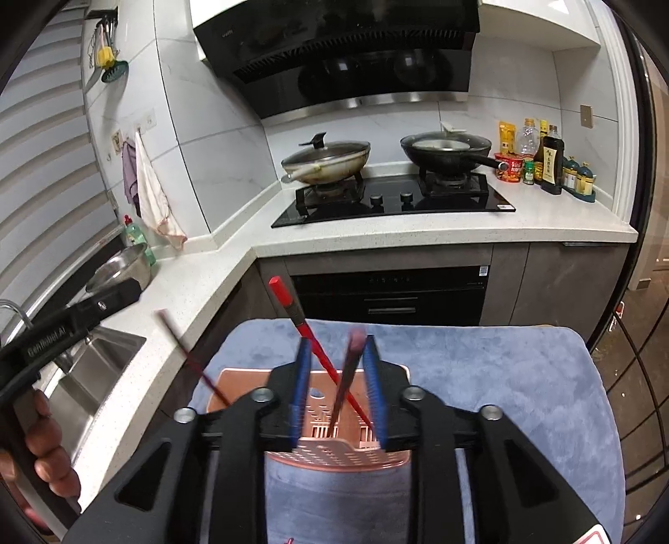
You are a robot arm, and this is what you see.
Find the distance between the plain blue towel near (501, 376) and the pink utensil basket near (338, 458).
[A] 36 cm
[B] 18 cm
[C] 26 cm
[C] 26 cm
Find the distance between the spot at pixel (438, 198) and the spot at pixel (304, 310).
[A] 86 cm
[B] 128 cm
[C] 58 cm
[C] 58 cm
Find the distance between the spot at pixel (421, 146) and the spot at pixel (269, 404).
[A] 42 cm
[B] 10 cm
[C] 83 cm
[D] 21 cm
[C] 83 cm
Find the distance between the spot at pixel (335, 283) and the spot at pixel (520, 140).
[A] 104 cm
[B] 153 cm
[A] 104 cm
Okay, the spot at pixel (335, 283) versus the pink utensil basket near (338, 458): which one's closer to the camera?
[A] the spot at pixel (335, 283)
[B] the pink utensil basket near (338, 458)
[B] the pink utensil basket near (338, 458)
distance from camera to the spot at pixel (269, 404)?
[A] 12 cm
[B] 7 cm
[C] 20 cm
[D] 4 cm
[B] 7 cm
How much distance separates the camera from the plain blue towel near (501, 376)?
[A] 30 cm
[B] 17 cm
[A] 30 cm
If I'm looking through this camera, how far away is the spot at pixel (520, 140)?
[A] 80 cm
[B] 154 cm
[A] 80 cm
